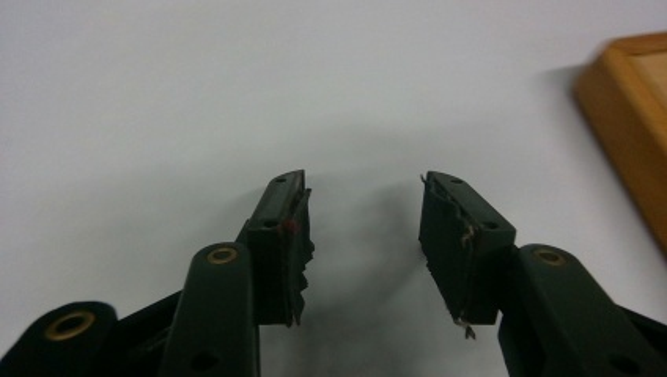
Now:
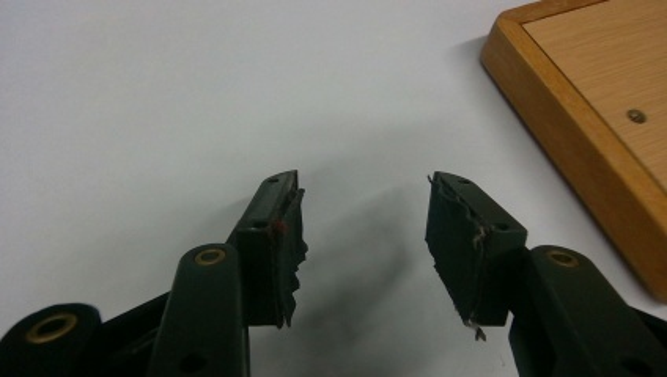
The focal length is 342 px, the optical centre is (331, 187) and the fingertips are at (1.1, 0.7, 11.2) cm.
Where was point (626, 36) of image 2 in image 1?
out of view
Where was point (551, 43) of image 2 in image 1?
[662, 81]
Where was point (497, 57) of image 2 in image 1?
[595, 89]
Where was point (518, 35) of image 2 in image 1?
[624, 67]
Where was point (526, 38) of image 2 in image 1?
[632, 72]
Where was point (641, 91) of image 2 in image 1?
out of view
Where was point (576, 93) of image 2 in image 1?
out of view
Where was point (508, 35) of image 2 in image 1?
[613, 66]
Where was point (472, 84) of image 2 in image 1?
[557, 114]
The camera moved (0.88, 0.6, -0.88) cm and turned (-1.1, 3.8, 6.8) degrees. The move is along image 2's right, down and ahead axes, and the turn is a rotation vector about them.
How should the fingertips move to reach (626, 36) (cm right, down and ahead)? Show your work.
In image 1: out of view, so can't triangulate
Estimated depth ≈ 13.0 cm
Right of the camera = (x − centre x) × depth / focal length = (626 − 331) × 13.0 / 342 = 11.2 cm
Down from the camera = (y − centre y) × depth / focal length = (36 − 187) × 13.0 / 342 = -5.7 cm
Offset = (right, down, depth) − fingertips = (11.2, -5.7, 13.0) − (1.1, 0.7, 11.2) = (10.1, -6.4, 1.8) cm
Between the fingers? no
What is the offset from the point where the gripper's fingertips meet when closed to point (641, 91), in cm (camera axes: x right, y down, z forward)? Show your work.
In image 1: out of view, so can't triangulate
Estimated depth ≈ 11.9 cm
Right of the camera = (x − centre x) × depth / focal length = (641 − 331) × 11.9 / 342 = 10.8 cm
Down from the camera = (y − centre y) × depth / focal length = (91 − 187) × 11.9 / 342 = -3.3 cm
Offset = (right, down, depth) − fingertips = (10.8, -3.3, 11.9) − (1.1, 0.7, 11.2) = (9.7, -4.0, 0.7) cm
Between the fingers? no
